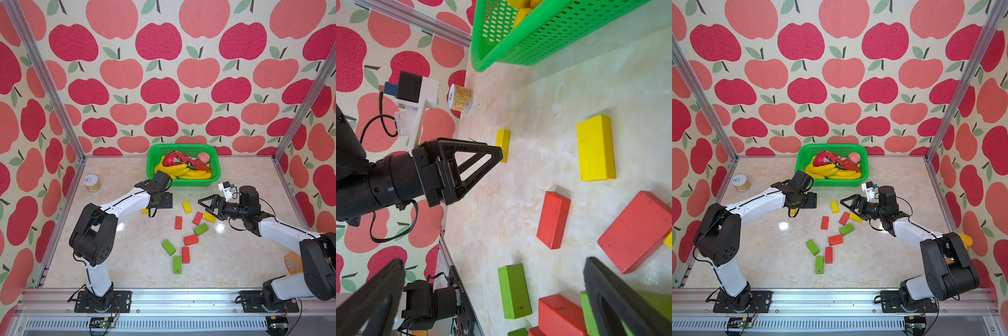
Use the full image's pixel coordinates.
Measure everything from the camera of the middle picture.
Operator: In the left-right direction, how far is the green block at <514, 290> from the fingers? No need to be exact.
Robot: 3 centimeters to the right.
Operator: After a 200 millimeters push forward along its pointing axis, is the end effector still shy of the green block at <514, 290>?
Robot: No.
